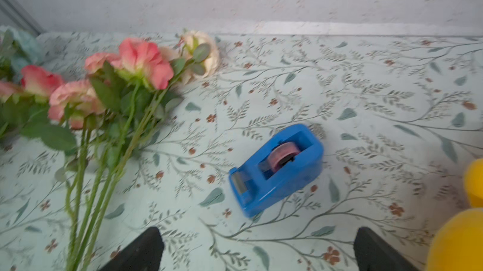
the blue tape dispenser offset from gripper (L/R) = 2.5 cm right
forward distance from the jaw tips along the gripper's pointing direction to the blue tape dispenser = 12.2 cm
